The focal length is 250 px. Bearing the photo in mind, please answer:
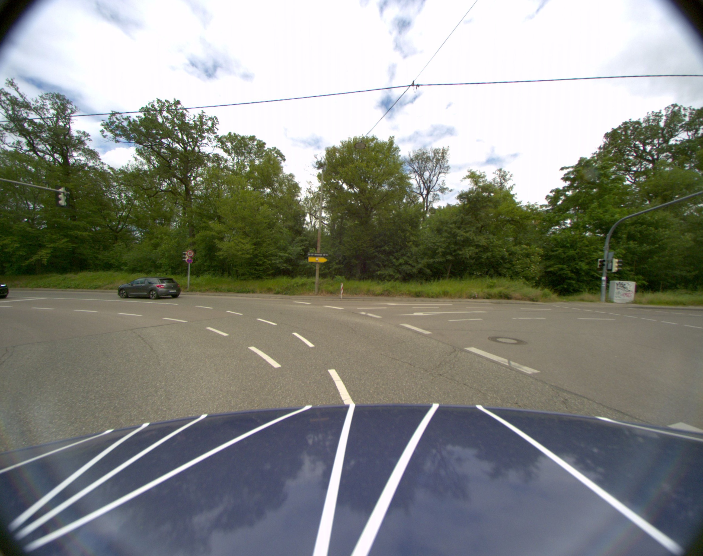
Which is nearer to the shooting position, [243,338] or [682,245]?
[243,338]

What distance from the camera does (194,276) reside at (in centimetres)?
2692

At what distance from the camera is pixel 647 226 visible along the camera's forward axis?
64.0 feet

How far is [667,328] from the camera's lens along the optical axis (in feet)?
29.6

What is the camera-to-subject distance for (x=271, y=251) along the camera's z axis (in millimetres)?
23189

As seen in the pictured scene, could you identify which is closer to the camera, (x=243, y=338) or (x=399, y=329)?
(x=243, y=338)

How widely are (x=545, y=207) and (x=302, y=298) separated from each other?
22.8 m

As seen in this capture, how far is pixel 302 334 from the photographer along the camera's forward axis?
287 inches

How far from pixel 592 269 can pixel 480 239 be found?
9915 millimetres

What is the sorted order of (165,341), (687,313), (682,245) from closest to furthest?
(165,341) → (687,313) → (682,245)

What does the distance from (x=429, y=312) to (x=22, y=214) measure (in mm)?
40210

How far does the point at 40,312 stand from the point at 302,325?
13.1m

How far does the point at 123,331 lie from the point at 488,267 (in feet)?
76.3

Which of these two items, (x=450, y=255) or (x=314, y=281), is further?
(x=450, y=255)

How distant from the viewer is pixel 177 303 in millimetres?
15018

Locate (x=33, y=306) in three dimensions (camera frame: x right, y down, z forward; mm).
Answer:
(-17511, 1386, 13539)

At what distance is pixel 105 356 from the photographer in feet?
17.7

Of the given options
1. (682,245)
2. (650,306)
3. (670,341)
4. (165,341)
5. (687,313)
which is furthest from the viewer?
(682,245)

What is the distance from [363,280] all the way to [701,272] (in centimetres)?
3141

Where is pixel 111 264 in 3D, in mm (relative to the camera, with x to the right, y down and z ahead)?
(-29084, -2010, 29794)

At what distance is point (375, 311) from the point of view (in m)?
11.9

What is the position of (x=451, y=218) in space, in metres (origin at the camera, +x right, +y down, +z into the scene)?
(8.65, -5.46, 21.64)

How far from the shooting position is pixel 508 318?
10.5 metres
